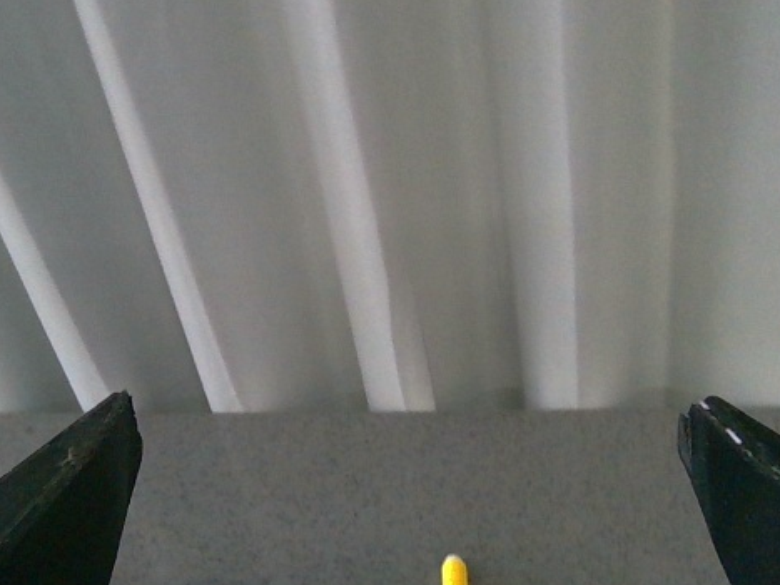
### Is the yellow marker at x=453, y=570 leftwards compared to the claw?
No

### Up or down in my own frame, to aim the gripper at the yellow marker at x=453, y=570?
To aim directly at the yellow marker at x=453, y=570, the end effector must shift, in its own frame, down.

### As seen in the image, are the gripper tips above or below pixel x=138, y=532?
In the image, the gripper tips are above pixel x=138, y=532.

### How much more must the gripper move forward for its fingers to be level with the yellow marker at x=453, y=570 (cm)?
In the gripper's forward direction, the gap from the tips to the yellow marker at x=453, y=570 measures 19.3 cm.

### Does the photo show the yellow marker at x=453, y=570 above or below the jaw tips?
The yellow marker at x=453, y=570 appears below the jaw tips in the photo.

